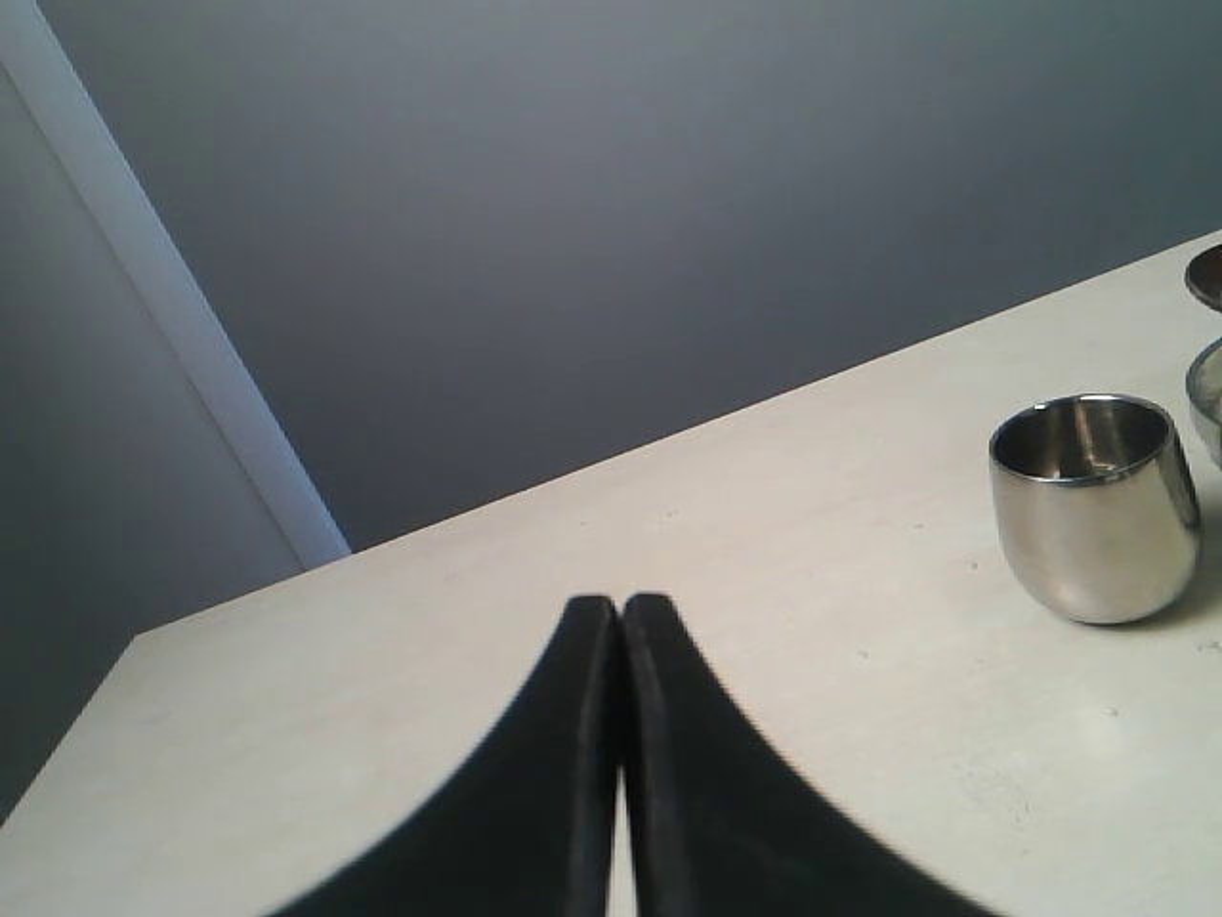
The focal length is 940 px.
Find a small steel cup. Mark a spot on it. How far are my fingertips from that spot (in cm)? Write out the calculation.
Where the fingertips would meet: at (620, 666), depth ≈ 12.0 cm
Small steel cup: at (1095, 507), depth ≈ 37.2 cm
Ahead = object depth − fingertip depth = 37.2 − 12.0 = 25.2 cm
Right of the fingertips ≈ 19.0 cm
Down from the fingertips ≈ 0.4 cm
Distance = √(ahead² + right² + down²) = √(25.2² + 19.0² + 0.4²) = 31.6 cm
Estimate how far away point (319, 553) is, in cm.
103.0
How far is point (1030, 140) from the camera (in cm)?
90.6
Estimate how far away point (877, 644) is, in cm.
44.7
